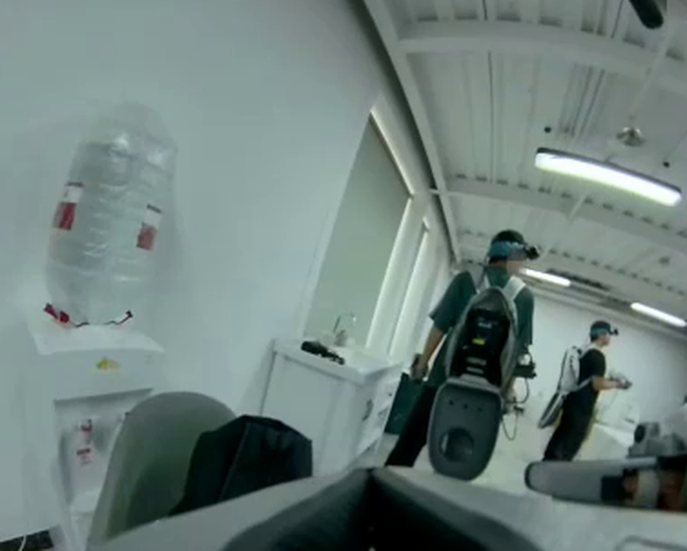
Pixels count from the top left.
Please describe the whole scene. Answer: This is a tilted view of a bright indoor room with a ribbed ceiling and long lights. A water dispenser with a large clear bottle stands on the left, near a chair and a small sink cabinet. Two people wearing headgear and backpack-like equipment stand further back on the right.
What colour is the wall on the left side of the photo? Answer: The wall is white.
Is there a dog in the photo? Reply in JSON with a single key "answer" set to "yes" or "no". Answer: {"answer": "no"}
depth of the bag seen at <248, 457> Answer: I'd estimate 0.450 m.
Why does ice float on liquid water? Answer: Ice floats because water expands as it freezes, making ice less dense than liquid water.
